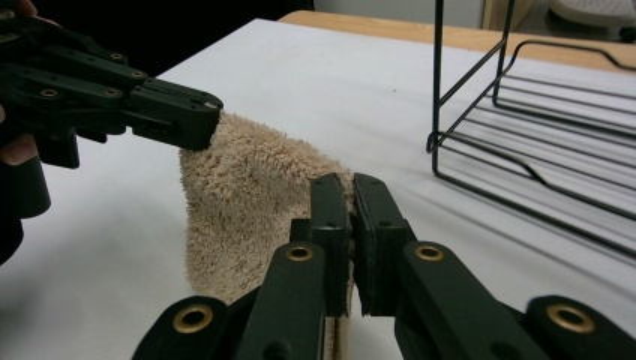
Query: What is the depth value of pixel (x=411, y=189)?
Result: 10.1 in.
Query: Guess how far pixel (x=561, y=176) is from the lens.
Result: 9.2 in.
Query: I'd like to know the distance between pixel (x=411, y=189) and pixel (x=125, y=66).
Result: 8.1 in.
Query: Out of pixel (x=363, y=123) and pixel (x=183, y=108), which one is the farther away?
Result: Pixel (x=363, y=123).
Query: Give me the direct distance from pixel (x=561, y=176) to pixel (x=365, y=288).
Result: 8.9 in.
